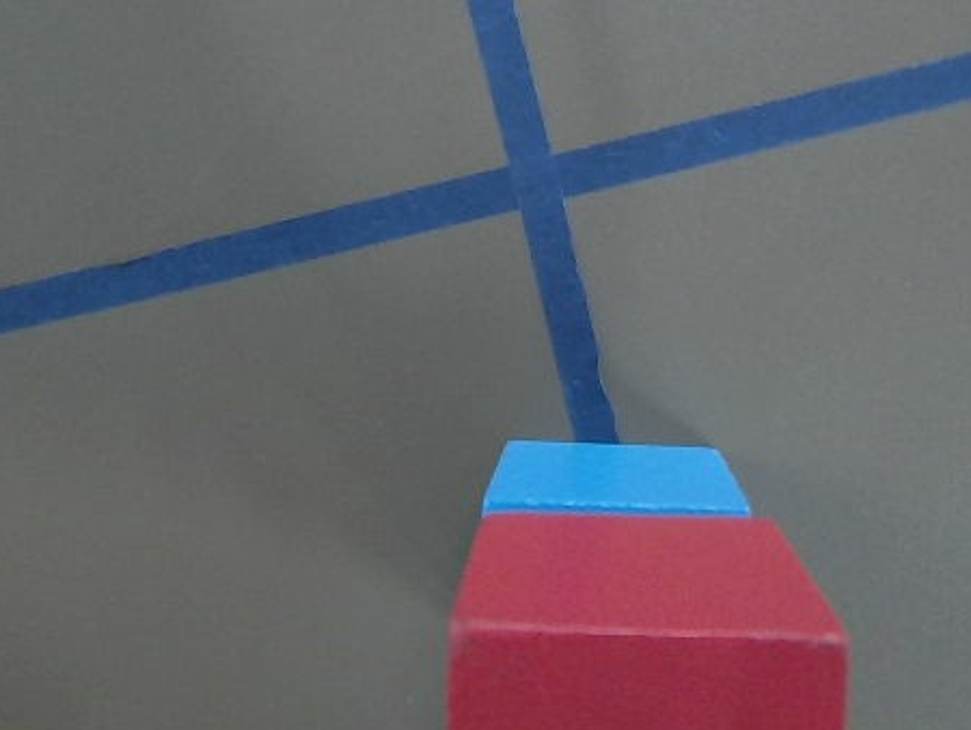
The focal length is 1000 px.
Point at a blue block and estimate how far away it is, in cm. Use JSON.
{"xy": [542, 476], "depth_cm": 19.7}
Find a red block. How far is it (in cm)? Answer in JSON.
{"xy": [637, 655], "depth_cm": 12.5}
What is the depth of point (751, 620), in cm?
13.0
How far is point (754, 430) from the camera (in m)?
0.227
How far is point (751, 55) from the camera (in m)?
0.222
